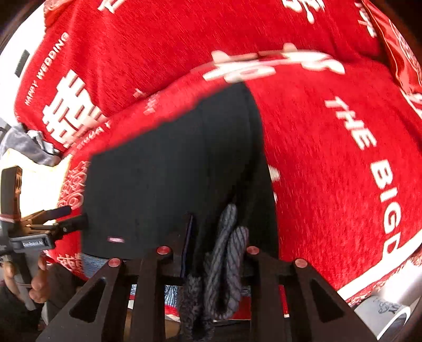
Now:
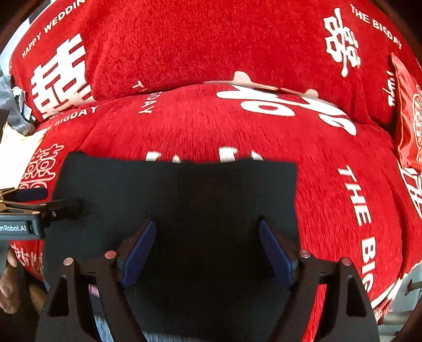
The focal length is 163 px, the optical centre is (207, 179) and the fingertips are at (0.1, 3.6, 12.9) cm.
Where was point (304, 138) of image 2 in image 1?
[285, 85]
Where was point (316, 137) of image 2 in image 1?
[298, 81]
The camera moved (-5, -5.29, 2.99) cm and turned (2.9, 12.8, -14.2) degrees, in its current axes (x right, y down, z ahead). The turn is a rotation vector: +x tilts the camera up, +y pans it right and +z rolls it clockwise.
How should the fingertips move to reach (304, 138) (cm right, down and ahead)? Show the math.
Same point in image 1: (285, 85)
Lens distortion: too large to triangulate
Estimated depth ~ 24.5 cm
Right of the camera ~ 17.3 cm
Down from the camera ~ -7.4 cm
From the fingertips = (right, down, depth) - fingertips = (17.3, -7.4, 24.5) - (0.1, 3.6, 12.9) = (17.2, -11.0, 11.6) cm
Would the fingertips close on that exact spot? no
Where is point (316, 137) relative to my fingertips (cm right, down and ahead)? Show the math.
Same point in image 1: (298, 81)
Lens distortion: too large to triangulate
Estimated depth ~ 24.9 cm
Right of the camera ~ 20.6 cm
Down from the camera ~ -8.0 cm
From the fingertips = (right, down, depth) - fingertips = (20.6, -8.0, 24.9) - (0.1, 3.6, 12.9) = (20.5, -11.6, 12.0) cm
Would the fingertips close on that exact spot? no
